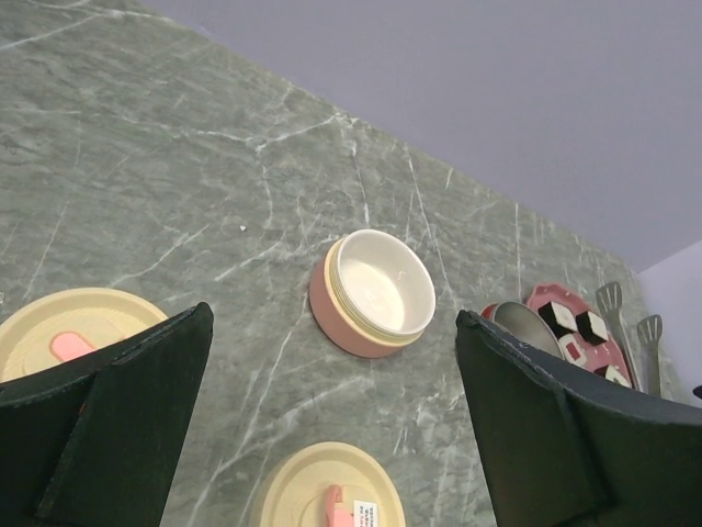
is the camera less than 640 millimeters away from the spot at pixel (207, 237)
Yes
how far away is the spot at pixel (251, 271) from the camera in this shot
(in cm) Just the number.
39.0
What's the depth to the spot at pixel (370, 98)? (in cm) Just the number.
60.7
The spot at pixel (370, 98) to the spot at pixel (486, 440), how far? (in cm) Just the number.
56.8
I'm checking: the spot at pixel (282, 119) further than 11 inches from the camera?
Yes
